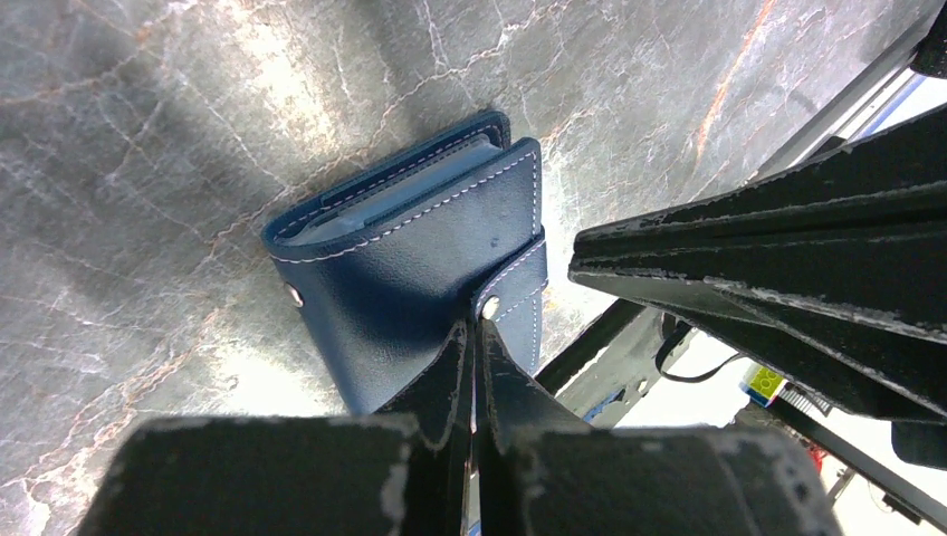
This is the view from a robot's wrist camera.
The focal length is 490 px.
Estimate the distance from the camera to the card holder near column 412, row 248. Round it. Say it as you would aloud. Twelve centimetres.
For this frame, decide whether the end effector is aligned with the card holder to within 2 centimetres. No.
